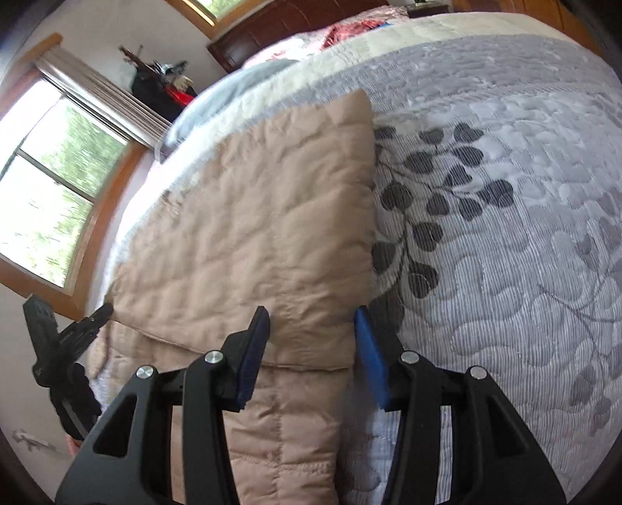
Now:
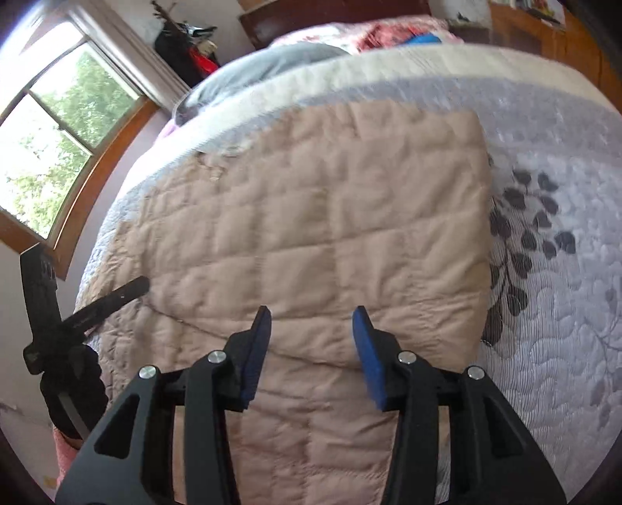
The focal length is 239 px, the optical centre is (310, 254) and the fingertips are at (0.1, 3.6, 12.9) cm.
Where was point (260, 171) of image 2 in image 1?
[200, 201]
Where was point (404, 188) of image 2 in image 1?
[279, 187]
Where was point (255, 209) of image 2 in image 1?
[188, 236]
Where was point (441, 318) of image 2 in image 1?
[304, 308]
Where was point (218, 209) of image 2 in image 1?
[171, 241]
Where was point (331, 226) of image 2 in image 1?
[230, 238]
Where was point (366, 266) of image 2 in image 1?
[245, 266]
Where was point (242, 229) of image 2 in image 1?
[181, 254]
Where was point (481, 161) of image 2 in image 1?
[356, 137]
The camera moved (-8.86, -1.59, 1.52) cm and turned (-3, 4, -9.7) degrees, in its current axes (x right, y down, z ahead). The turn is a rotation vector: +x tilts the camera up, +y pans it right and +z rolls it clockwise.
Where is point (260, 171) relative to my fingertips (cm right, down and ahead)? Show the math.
In image 1: (200, 201)
Lens distortion: too large to triangulate
Depth ≈ 24.7 cm
Right of the camera ≈ -5.5 cm
Down from the camera ≈ -9.2 cm
Offset = (right, down, depth) − fingertips = (-5.5, -9.2, 24.7) − (0.1, 3.6, 12.9) = (-5.6, -12.8, 11.8) cm
Would the fingertips close on that exact spot? no
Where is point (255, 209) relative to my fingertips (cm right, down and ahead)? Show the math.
In image 1: (188, 236)
Lens distortion: too large to triangulate
Depth ≈ 19.5 cm
Right of the camera ≈ -4.6 cm
Down from the camera ≈ -3.8 cm
Offset = (right, down, depth) − fingertips = (-4.6, -3.8, 19.5) − (0.1, 3.6, 12.9) = (-4.7, -7.4, 6.6) cm
Would the fingertips close on that exact spot? no
